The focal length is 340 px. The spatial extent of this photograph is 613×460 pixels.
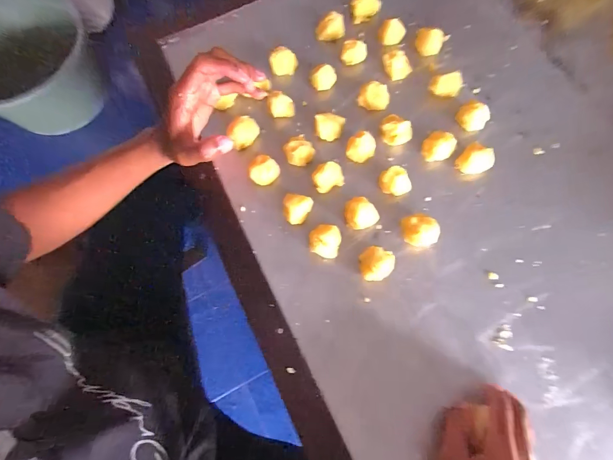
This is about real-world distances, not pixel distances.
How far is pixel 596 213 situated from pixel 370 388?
31.1 cm

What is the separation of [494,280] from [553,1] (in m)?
0.417

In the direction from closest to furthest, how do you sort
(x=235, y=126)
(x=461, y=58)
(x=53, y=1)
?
(x=235, y=126), (x=461, y=58), (x=53, y=1)

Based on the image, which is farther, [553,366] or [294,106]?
[294,106]

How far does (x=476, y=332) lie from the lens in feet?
1.115

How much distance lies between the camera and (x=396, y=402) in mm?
329

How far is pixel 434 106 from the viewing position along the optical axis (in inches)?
16.92

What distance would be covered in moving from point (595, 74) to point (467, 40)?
0.537ft

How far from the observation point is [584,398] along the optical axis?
0.314m

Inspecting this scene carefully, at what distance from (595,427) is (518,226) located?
19.6 cm

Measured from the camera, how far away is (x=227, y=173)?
413 millimetres

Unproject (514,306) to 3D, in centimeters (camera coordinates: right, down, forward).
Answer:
(21.3, 7.9, 34.5)

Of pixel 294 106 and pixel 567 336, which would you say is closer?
pixel 567 336

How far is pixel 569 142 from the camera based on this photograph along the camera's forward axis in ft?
1.313

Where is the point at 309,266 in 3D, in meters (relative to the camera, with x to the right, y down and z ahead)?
(0.004, 0.039, 0.367)

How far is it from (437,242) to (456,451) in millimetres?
194

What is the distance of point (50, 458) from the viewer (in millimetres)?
210

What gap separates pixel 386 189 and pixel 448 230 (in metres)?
0.082

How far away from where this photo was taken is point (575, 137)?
15.91 inches

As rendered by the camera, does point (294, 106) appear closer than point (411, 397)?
No

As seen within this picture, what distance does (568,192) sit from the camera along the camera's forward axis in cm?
38.0

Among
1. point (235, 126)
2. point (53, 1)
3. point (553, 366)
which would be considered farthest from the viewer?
point (53, 1)

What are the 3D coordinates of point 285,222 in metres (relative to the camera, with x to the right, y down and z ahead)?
(-0.023, -0.008, 0.376)
